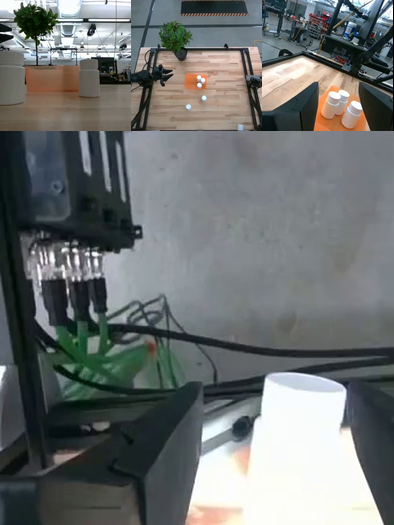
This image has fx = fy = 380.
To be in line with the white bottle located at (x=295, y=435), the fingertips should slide 1 centimetre to the right.
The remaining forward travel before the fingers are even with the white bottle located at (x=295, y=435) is 5 centimetres.
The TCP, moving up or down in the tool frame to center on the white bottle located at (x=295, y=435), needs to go 4 centimetres down.
